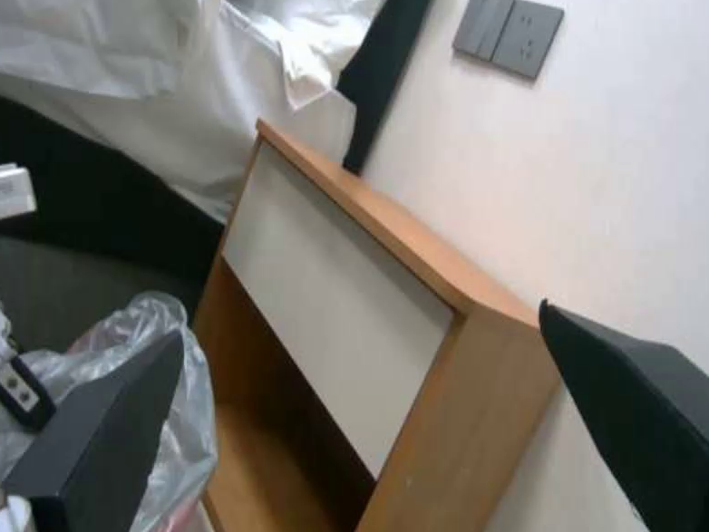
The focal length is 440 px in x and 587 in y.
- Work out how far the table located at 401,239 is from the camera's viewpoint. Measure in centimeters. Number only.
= 46.8
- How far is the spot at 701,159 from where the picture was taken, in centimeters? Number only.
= 60.0
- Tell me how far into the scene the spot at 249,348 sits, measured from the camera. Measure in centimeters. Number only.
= 77.8
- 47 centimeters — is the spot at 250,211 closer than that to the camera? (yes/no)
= No
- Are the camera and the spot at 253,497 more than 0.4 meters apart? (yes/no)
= Yes
